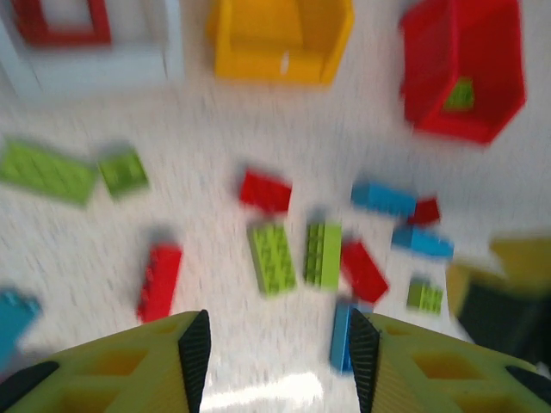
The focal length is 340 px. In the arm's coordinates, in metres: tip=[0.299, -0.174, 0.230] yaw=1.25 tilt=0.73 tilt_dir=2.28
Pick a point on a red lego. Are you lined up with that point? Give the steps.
Red lego: at (165, 257)
Spot straight below the gripper: (181, 278)
Offset right in the picture ≈ -0.013 m
Offset up in the picture ≈ 0.016 m
Picture right, in the arm's axes = (cos(yaw), sin(yaw)) = (cos(1.25), sin(1.25)) = (0.315, 0.949)
Picture up, in the arm's axes = (-sin(yaw), cos(yaw)) = (-0.949, 0.315)
Move = offset right * picture right + offset up * picture up = -0.013 * (0.315, 0.949) + 0.016 * (-0.949, 0.315) = (-0.019, -0.007) m
New position = tip + move = (0.299, -0.174) + (-0.019, -0.007) = (0.280, -0.181) m
Length of the move = sqrt((-0.019)^2 + (-0.007)^2) = 0.02025 m
Lined up (within 0.02 m)? 0.02025 >= 0.02, so no
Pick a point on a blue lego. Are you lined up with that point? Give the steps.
Blue lego: at (370, 195)
Spot straight below the gripper: (181, 278)
Offset right in the picture ≈ 0.185 m
Offset up in the picture ≈ 0.078 m
Picture right, in the arm's axes = (cos(yaw), sin(yaw)) = (cos(1.25), sin(1.25)) = (0.315, 0.949)
Picture up, in the arm's axes = (-sin(yaw), cos(yaw)) = (-0.949, 0.315)
Move = offset right * picture right + offset up * picture up = 0.185 * (0.315, 0.949) + 0.078 * (-0.949, 0.315) = (-0.016, 0.200) m
New position = tip + move = (0.299, -0.174) + (-0.016, 0.200) = (0.283, 0.026) m
Length of the move = sqrt((-0.016)^2 + 0.200^2) = 0.201 m
Lined up (within 0.02 m)? 0.201 >= 0.02, so no
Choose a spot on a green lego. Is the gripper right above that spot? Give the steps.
Green lego: at (39, 169)
Spot straight below the gripper: (181, 278)
Offset right in the picture ≈ -0.106 m
Offset up in the picture ≈ 0.082 m
Picture right, in the arm's axes = (cos(yaw), sin(yaw)) = (cos(1.25), sin(1.25)) = (0.315, 0.949)
Picture up, in the arm's axes = (-sin(yaw), cos(yaw)) = (-0.949, 0.315)
Move = offset right * picture right + offset up * picture up = -0.106 * (0.315, 0.949) + 0.082 * (-0.949, 0.315) = (-0.111, -0.075) m
New position = tip + move = (0.299, -0.174) + (-0.111, -0.075) = (0.188, -0.249) m
Length of the move = sqrt((-0.111)^2 + (-0.075)^2) = 0.134 m
Lined up (within 0.02 m)? 0.134 >= 0.02, so no
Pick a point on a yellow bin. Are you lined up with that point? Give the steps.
Yellow bin: at (287, 40)
Spot straight below the gripper: (181, 278)
Offset right in the picture ≈ 0.104 m
Offset up in the picture ≈ 0.244 m
Picture right, in the arm's axes = (cos(yaw), sin(yaw)) = (cos(1.25), sin(1.25)) = (0.315, 0.949)
Picture up, in the arm's axes = (-sin(yaw), cos(yaw)) = (-0.949, 0.315)
Move = offset right * picture right + offset up * picture up = 0.104 * (0.315, 0.949) + 0.244 * (-0.949, 0.315) = (-0.199, 0.176) m
New position = tip + move = (0.299, -0.174) + (-0.199, 0.176) = (0.100, 0.002) m
Length of the move = sqrt((-0.199)^2 + 0.176^2) = 0.266 m
Lined up (within 0.02 m)? 0.266 >= 0.02, so no
